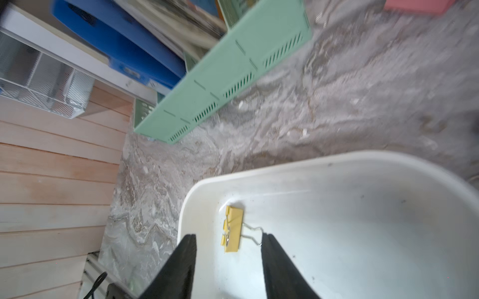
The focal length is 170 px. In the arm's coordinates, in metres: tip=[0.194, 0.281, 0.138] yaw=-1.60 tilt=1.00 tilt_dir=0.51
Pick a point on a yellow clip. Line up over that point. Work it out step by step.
Yellow clip: at (233, 221)
Spot straight below the gripper: (300, 228)
Offset right in the picture ≈ -0.082 m
Offset up in the picture ≈ 0.005 m
Picture right, in the arm's axes = (cos(yaw), sin(yaw)) = (cos(-1.60), sin(-1.60)) = (-0.029, -1.000)
Picture up, in the arm's axes = (-sin(yaw), cos(yaw)) = (1.000, -0.029)
Move = offset right × picture right + offset up × picture up = -0.082 × (-0.029, -1.000) + 0.005 × (1.000, -0.029) = (0.007, 0.082) m
Target = tip + move = (0.194, 0.281) + (0.007, 0.082) = (0.201, 0.363) m
Distance to move = √(0.007² + 0.082²) = 0.082 m
Lined up before moving (within 0.02 m)? 0.082 ≥ 0.02, so no
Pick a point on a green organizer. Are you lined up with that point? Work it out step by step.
Green organizer: at (270, 29)
Spot straight below the gripper: (300, 228)
Offset right in the picture ≈ 0.008 m (measured in the arm's xy plane; from this camera angle, the point appears left of the landing spot)
Offset up in the picture ≈ 0.222 m
Picture right, in the arm's axes = (cos(yaw), sin(yaw)) = (cos(-1.60), sin(-1.60)) = (-0.029, -1.000)
Picture up, in the arm's axes = (-sin(yaw), cos(yaw)) = (1.000, -0.029)
Move = offset right × picture right + offset up × picture up = 0.008 × (-0.029, -1.000) + 0.222 × (1.000, -0.029) = (0.222, -0.014) m
Target = tip + move = (0.194, 0.281) + (0.222, -0.014) = (0.416, 0.267) m
Distance to move = √(0.222² + (-0.014)²) = 0.222 m
Lined up (within 0.02 m)? 0.222 ≥ 0.02, so no
